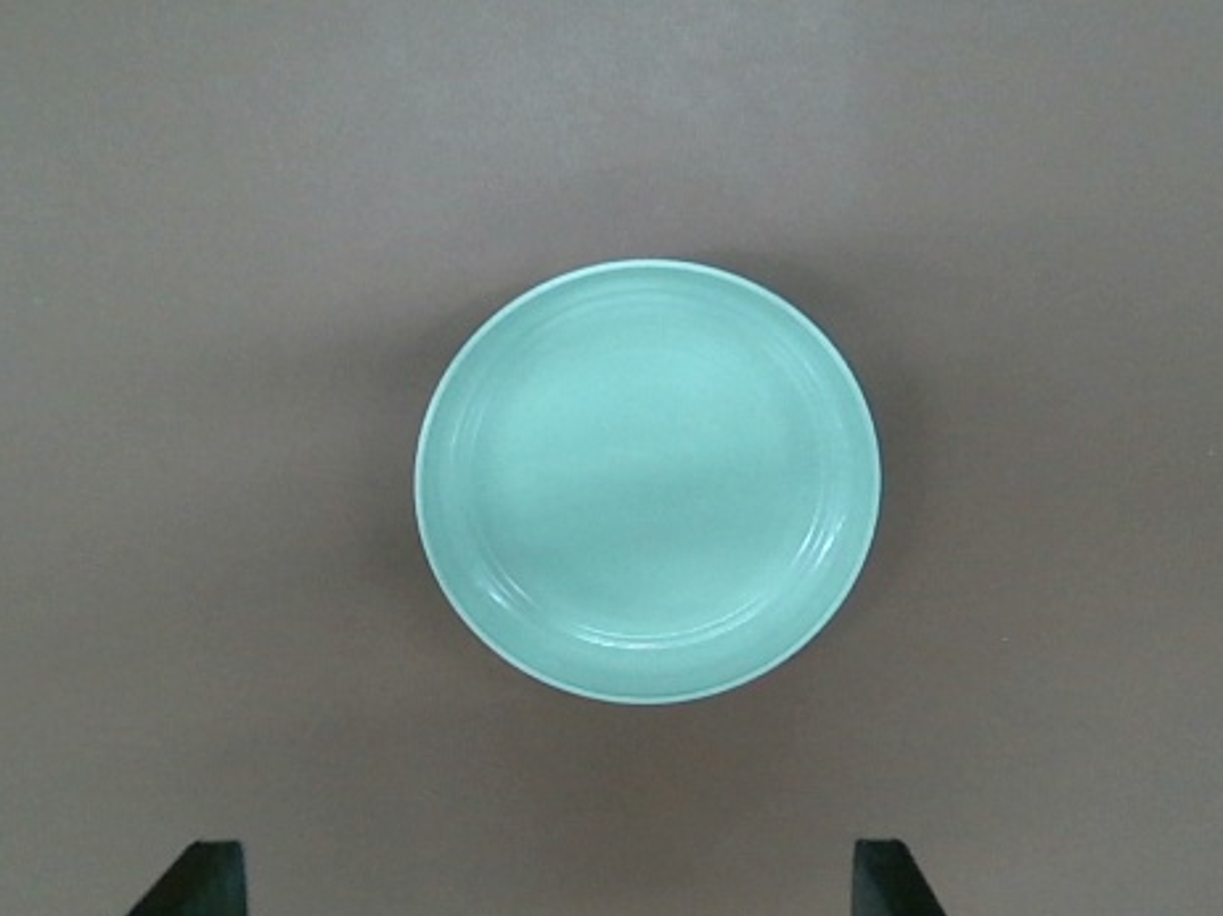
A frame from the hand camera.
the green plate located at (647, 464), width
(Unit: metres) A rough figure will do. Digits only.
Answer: 0.20
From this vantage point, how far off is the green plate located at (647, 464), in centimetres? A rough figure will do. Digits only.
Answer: 45
